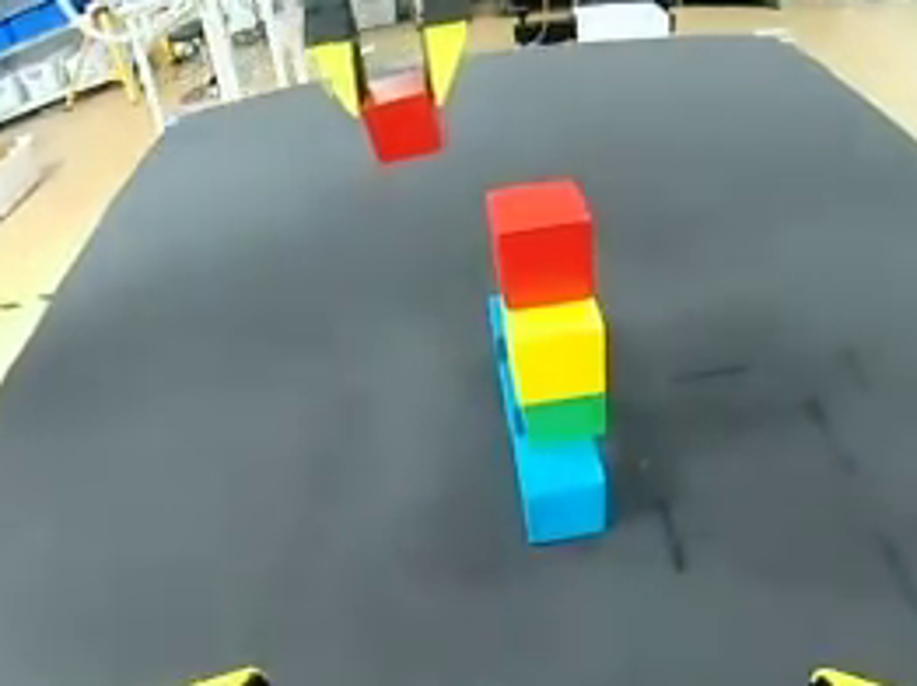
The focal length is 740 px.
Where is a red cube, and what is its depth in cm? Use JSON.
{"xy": [537, 222], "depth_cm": 22.1}
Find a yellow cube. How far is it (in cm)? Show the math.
Pixel: (554, 341)
Endpoints: (551, 306), (565, 400)
Size in pixels = √((565 - 551)² + (400 - 306)²) = 95 px
Actual size ≈ 3.2 cm
Depth = focal length × actual size / size in pixels = 740 × 3.2 / 95 = 24.9 cm
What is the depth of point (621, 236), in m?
0.433
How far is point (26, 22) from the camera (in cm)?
288.8
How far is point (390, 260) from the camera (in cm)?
42.8
